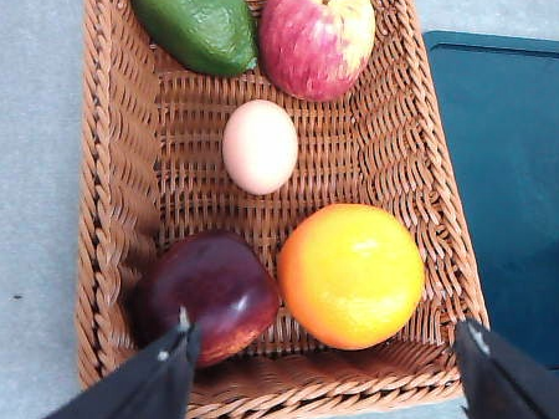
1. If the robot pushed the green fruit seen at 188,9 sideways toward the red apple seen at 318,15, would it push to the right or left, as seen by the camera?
right
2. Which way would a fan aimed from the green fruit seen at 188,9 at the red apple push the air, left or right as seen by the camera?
right
